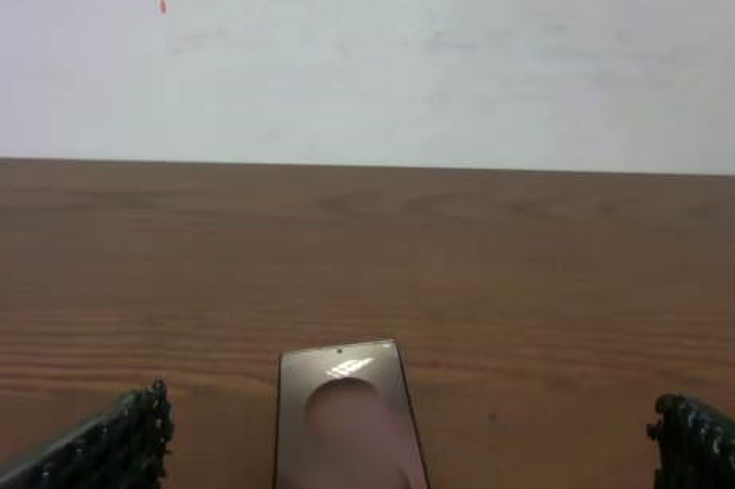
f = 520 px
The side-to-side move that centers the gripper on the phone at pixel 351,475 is 0.036 meters to the left.
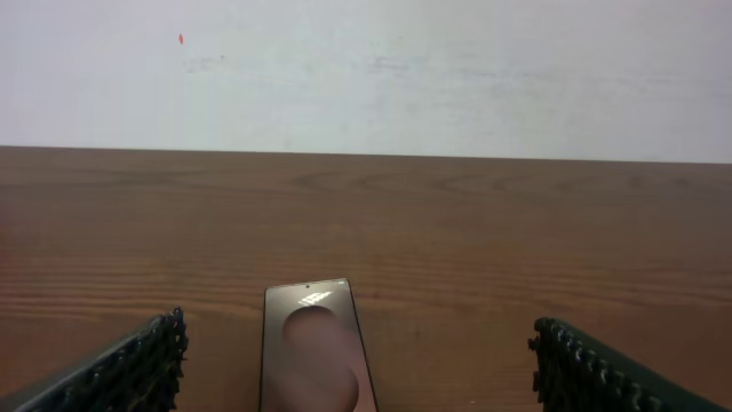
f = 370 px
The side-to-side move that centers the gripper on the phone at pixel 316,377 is 0.036 meters to the left.
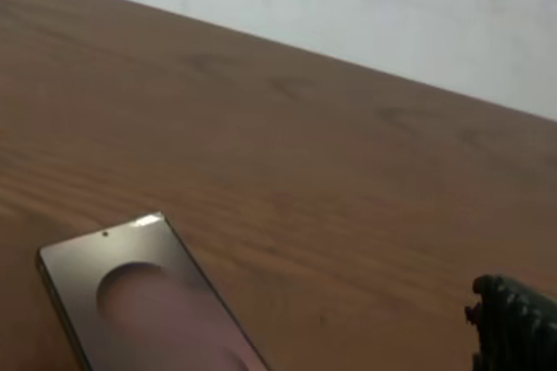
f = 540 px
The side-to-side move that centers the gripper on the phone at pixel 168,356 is 0.036 meters to the left.
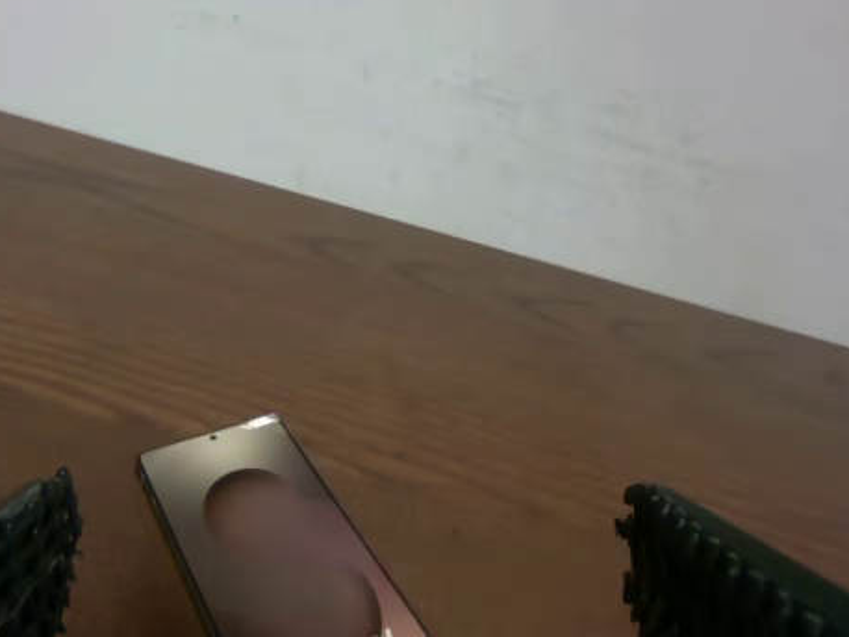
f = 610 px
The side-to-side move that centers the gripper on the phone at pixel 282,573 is 0.036 meters to the left.
